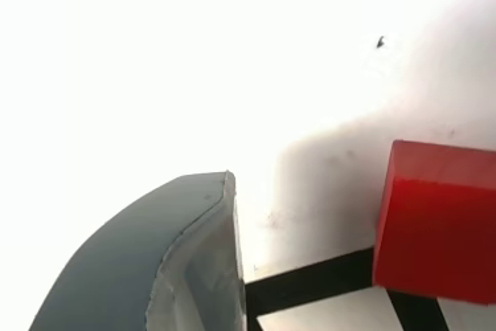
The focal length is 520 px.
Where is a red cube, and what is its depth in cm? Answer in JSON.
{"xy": [455, 204], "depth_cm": 15.5}
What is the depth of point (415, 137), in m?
0.189
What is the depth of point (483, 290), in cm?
16.4
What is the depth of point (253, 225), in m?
0.224
